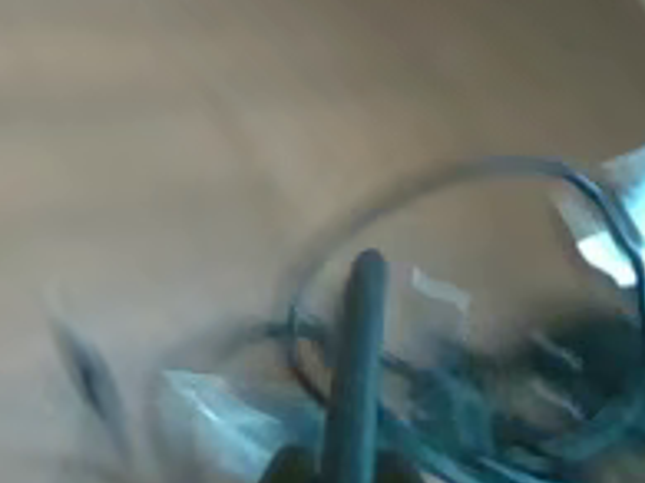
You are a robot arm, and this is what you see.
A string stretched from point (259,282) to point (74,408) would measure 11.5 centimeters.
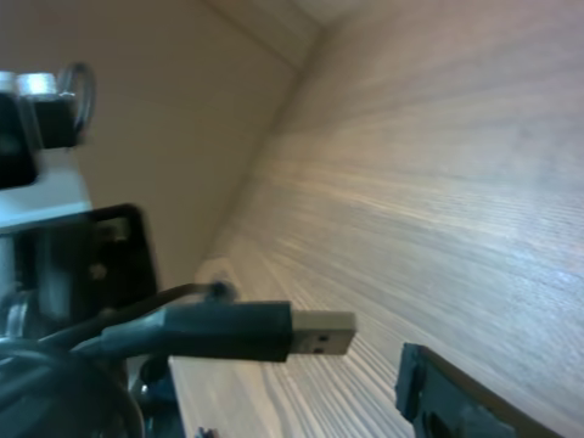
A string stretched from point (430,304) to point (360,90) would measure 37.5 centimeters.
